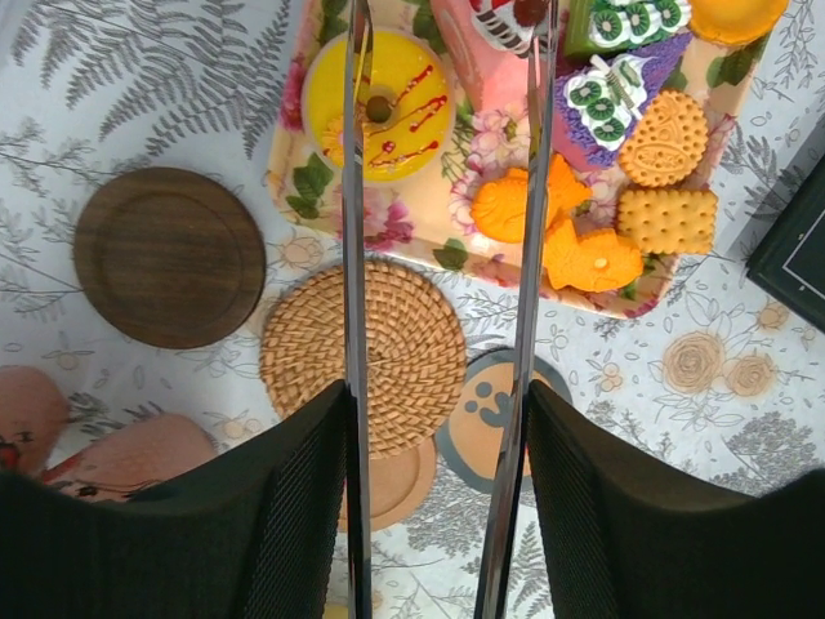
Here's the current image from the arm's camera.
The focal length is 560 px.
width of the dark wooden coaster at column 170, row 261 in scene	88 mm
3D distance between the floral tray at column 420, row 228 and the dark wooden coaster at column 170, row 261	123 mm
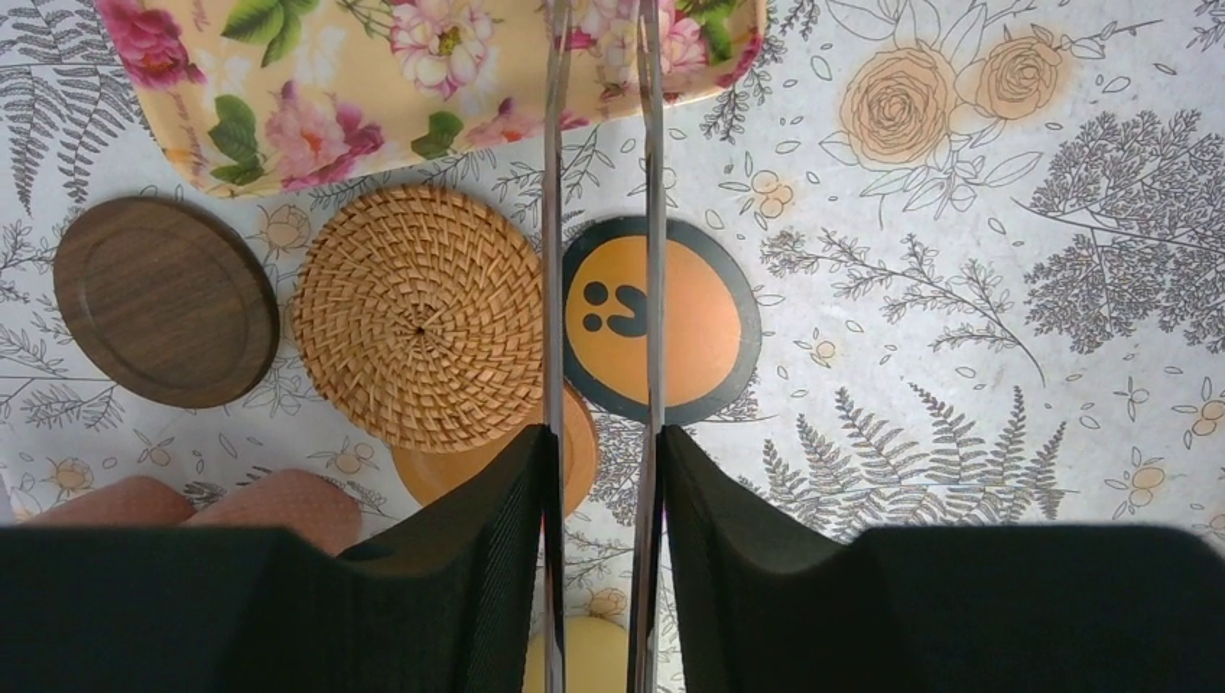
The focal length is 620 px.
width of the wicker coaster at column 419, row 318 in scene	100 mm
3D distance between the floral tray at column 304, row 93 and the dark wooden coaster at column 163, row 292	102 mm
